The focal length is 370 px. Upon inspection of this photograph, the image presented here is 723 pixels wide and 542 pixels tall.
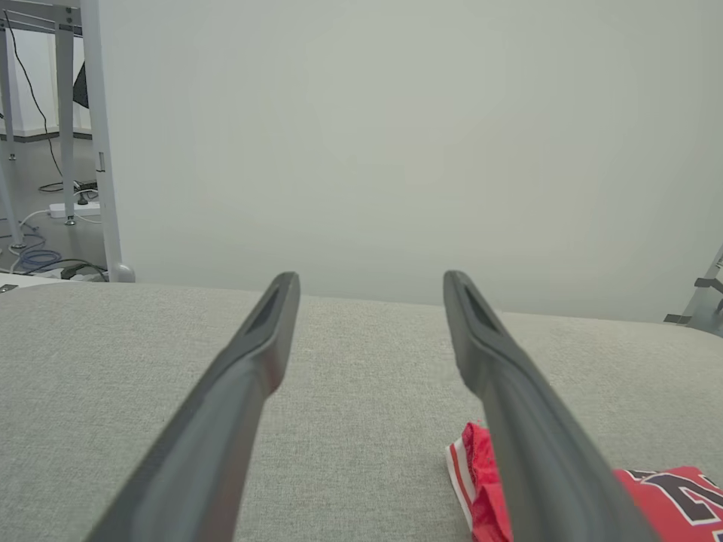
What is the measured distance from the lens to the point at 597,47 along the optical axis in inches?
21.78

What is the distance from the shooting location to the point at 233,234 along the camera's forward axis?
0.68 meters

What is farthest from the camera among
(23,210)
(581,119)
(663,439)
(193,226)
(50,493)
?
(23,210)

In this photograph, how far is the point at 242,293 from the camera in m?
0.47

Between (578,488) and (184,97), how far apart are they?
26.89 inches

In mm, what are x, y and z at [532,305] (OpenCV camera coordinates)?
(356, 70, 770)

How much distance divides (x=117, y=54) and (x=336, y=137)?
0.36 m

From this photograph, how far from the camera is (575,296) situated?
76.4cm

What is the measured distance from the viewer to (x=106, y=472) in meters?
0.23

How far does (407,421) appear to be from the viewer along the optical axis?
30.8 cm

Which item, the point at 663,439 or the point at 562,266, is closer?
the point at 663,439

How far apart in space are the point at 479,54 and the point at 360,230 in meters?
0.34

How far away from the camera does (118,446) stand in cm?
25.2

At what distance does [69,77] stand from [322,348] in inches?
55.43

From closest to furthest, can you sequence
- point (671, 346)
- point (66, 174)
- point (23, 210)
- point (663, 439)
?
point (663, 439)
point (671, 346)
point (66, 174)
point (23, 210)

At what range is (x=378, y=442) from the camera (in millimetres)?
287

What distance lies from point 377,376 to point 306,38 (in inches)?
19.68

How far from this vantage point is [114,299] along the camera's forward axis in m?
0.42

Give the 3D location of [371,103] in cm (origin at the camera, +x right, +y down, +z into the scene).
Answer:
(1.7, -27.1, 58.4)

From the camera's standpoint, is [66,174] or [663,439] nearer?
[663,439]

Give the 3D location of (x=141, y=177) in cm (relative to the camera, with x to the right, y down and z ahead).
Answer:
(-38.6, -16.6, 63.3)

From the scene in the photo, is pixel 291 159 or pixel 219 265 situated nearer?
pixel 291 159

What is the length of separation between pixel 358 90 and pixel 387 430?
1.642 ft
